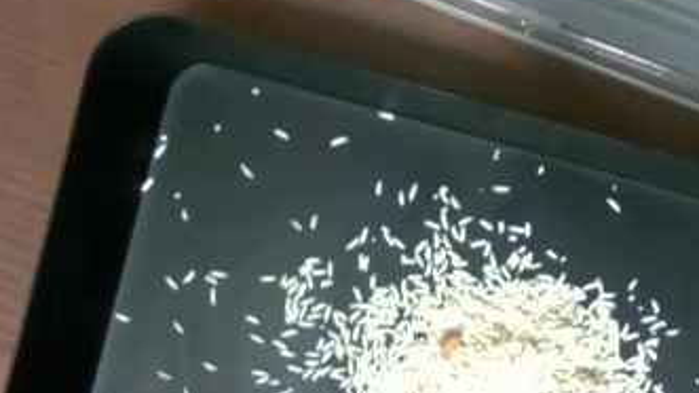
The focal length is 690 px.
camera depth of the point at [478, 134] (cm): 26
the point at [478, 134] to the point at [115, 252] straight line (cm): 15
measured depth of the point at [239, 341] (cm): 28
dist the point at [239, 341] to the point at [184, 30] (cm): 12
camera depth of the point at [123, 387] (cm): 29
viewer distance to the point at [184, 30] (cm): 25
